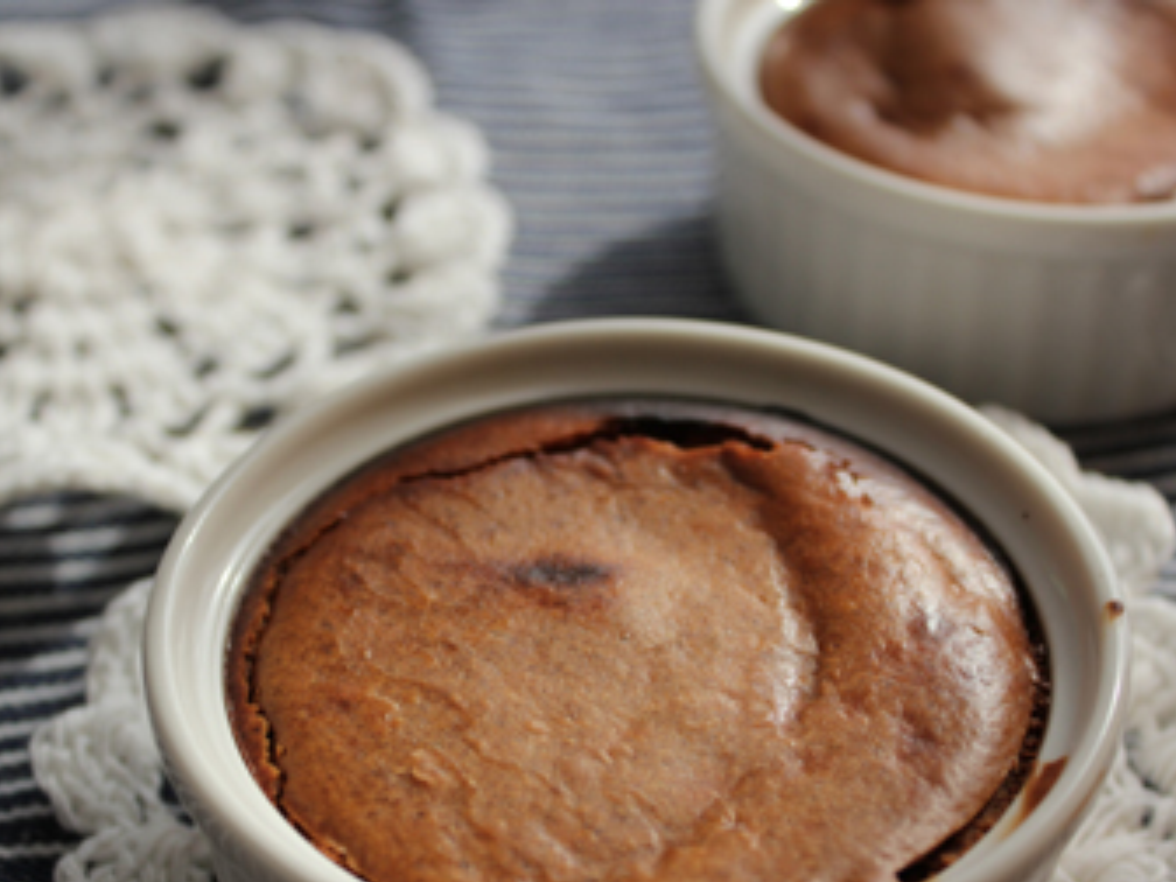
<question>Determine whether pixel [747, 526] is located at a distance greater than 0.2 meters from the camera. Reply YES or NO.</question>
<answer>YES</answer>
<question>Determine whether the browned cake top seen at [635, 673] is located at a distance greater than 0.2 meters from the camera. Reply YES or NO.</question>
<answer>YES</answer>
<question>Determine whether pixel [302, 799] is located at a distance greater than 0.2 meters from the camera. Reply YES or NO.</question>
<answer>YES</answer>
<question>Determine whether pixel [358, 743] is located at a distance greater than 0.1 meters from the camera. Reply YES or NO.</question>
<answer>YES</answer>
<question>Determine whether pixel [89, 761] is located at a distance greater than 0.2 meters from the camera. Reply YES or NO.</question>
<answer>YES</answer>
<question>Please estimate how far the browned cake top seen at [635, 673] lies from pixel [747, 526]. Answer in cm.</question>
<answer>Approximately 2.6 centimeters.</answer>
